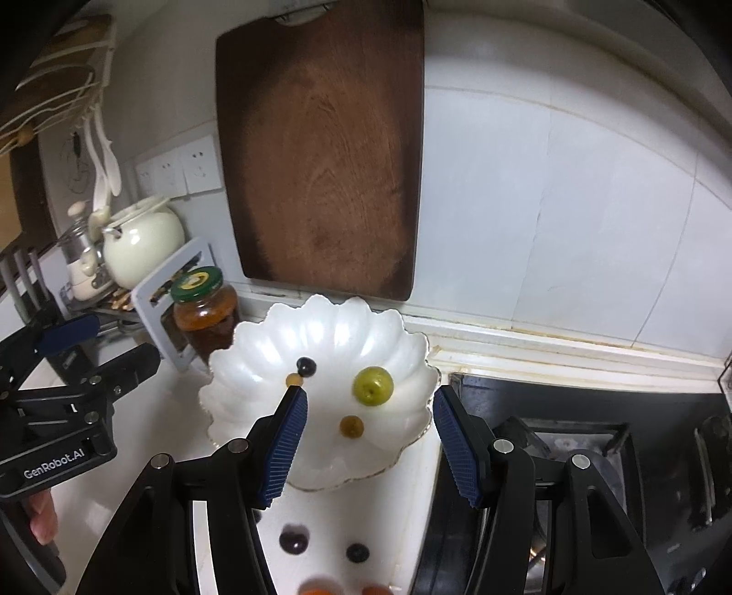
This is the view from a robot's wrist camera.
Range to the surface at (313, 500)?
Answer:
Roughly 25.1 cm from the viewpoint.
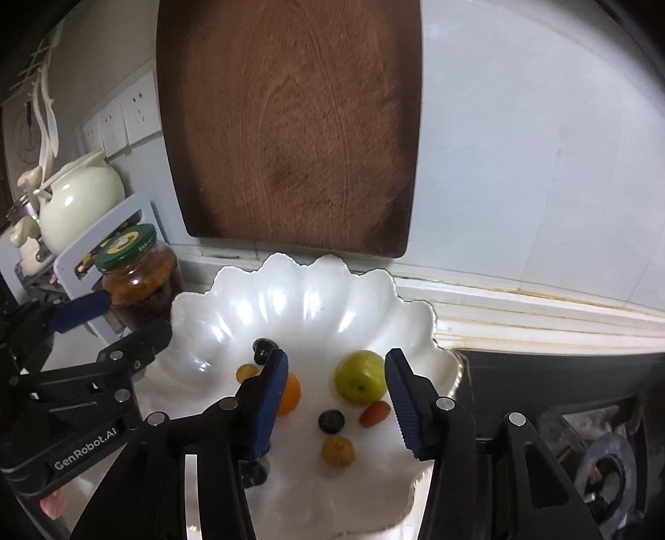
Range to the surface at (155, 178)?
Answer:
Roughly 27.7 cm from the viewpoint.
